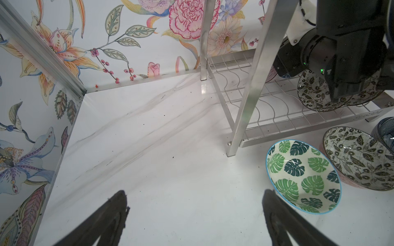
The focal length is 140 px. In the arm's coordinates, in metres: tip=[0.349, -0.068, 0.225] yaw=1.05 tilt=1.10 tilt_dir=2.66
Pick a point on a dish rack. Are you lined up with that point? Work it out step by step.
Dish rack: pixel (253, 81)
Where the gripper would land, going straight down: (200, 217)
Offset right in the image ≈ 0.071 m
Offset up in the image ≈ 0.114 m
Image right, in the arm's axes = (cos(yaw), sin(yaw)) = (cos(1.05), sin(1.05)) = (0.498, 0.867)
Image up, in the arm's axes = (-sin(yaw), cos(yaw)) = (-0.867, 0.498)
Move = offset right × image right + offset up × image up = 0.071 × (0.498, 0.867) + 0.114 × (-0.867, 0.498) = (-0.063, 0.118) m
Goal = tip + move = (0.349, -0.068) + (-0.063, 0.118) = (0.286, 0.050) m
Length of the move = √((-0.063)² + 0.118²) = 0.134 m
Lined up (within 0.02 m)? 0.134 ≥ 0.02, so no
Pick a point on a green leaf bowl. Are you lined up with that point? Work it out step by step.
Green leaf bowl: pixel (302, 177)
Where the gripper would land, going straight down: (200, 217)
Offset right in the image ≈ 0.215 m
Offset up in the image ≈ 0.063 m
Image right, in the arm's axes = (cos(yaw), sin(yaw)) = (cos(1.05), sin(1.05)) = (0.498, 0.867)
Image up, in the arm's axes = (-sin(yaw), cos(yaw)) = (-0.867, 0.498)
Move = offset right × image right + offset up × image up = 0.215 × (0.498, 0.867) + 0.063 × (-0.867, 0.498) = (0.052, 0.218) m
Goal = tip + move = (0.349, -0.068) + (0.052, 0.218) = (0.401, 0.150) m
Length of the move = √(0.052² + 0.218²) = 0.224 m
Lined up (within 0.02 m)? 0.224 ≥ 0.02, so no
